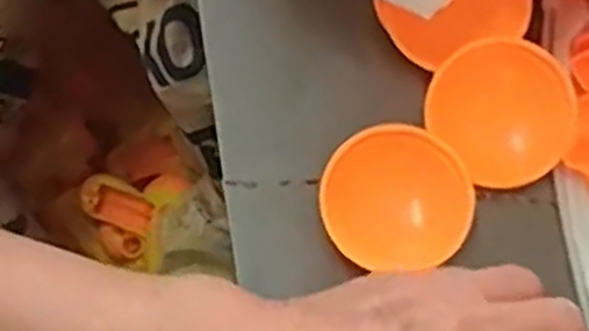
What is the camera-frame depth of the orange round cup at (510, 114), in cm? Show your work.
Opposite edges: (422, 114), (578, 114)
Physical size across the view ≈ 5.9 cm
Size in pixels = 578 - 422 = 156 px
Focal length ≈ 880 px
Depth = focal length · physical size / size in pixels = 880 · 5.9 / 156 = 33.3 cm
